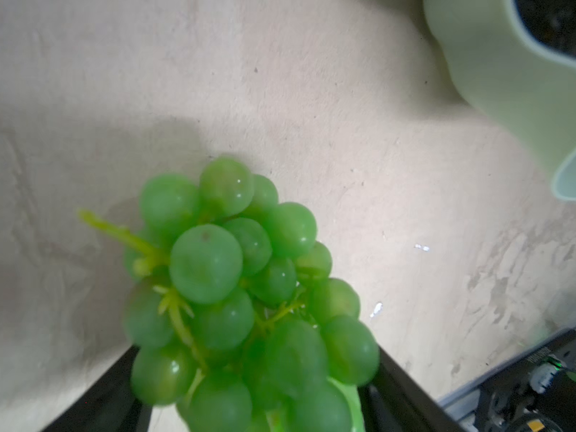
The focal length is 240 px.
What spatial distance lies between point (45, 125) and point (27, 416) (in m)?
0.110

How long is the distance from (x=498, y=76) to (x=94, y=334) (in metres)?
0.191

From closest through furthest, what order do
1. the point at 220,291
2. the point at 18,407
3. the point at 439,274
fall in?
the point at 220,291 < the point at 18,407 < the point at 439,274

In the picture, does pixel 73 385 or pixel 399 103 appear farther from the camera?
pixel 399 103

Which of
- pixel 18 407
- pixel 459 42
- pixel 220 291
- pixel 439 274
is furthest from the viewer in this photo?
pixel 439 274

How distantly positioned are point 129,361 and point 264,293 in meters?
0.047

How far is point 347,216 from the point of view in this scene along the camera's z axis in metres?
0.142

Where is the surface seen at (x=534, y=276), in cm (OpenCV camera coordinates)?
(23.6, 5.4, 27.3)

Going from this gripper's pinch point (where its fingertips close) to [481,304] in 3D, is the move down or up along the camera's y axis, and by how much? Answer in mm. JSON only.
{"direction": "down", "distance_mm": 23}

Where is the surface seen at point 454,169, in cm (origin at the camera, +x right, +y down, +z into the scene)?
(10.9, -3.0, 17.8)

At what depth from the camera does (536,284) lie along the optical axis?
0.279 m

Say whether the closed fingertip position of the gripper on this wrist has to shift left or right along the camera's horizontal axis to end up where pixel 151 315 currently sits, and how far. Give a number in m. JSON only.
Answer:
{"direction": "left", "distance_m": 0.023}

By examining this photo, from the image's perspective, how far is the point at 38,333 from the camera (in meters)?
0.083

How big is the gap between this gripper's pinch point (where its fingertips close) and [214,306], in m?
0.038

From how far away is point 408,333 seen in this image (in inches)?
7.76

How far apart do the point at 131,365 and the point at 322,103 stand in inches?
4.87

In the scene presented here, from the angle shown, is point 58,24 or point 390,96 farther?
point 390,96

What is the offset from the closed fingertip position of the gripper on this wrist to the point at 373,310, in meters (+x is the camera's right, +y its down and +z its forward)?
(0.069, 0.010, 0.077)

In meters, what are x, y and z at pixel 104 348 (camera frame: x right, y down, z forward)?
(-0.079, 0.053, 0.096)

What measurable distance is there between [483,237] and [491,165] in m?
0.054

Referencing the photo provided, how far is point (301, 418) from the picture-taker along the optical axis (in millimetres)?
70

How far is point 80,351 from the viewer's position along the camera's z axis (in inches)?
3.59

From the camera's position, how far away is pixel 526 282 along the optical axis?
0.879ft

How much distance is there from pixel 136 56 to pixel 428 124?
0.516 ft

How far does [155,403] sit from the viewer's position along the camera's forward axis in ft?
0.204

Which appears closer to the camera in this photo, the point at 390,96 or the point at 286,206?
the point at 286,206

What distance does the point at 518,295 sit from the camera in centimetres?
26.7
